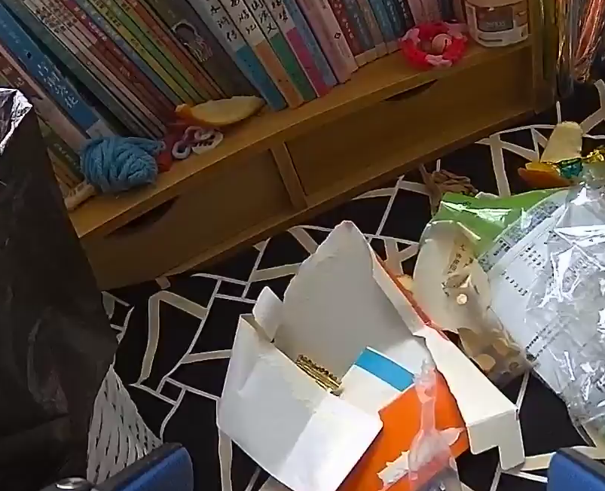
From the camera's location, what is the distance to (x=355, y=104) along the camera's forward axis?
421mm

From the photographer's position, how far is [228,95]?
454 millimetres

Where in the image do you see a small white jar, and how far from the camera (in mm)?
[495, 8], 394 mm

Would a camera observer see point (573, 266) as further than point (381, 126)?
No

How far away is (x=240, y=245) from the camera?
17.99 inches

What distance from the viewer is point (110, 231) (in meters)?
0.418

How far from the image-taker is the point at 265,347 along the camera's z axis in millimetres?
329

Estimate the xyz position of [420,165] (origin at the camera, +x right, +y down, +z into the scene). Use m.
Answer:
(0.092, -0.064, 0.434)

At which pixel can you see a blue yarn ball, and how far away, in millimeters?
(117, 163), 403 millimeters

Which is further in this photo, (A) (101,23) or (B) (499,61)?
(B) (499,61)

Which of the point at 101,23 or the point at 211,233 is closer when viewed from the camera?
the point at 101,23

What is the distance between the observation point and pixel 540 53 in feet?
1.451

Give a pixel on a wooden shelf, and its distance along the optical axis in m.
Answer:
(306, 167), 0.451 m

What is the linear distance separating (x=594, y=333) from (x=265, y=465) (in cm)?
19.5

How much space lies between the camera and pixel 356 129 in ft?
1.462

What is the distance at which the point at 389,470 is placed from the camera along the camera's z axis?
28.7 cm

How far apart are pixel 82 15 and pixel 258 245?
0.761 feet

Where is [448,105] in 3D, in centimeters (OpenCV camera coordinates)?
(12.0, -12.1, 45.5)

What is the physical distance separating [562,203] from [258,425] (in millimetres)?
235

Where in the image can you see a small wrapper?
(562,154)

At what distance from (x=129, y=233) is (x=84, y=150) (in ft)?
0.248
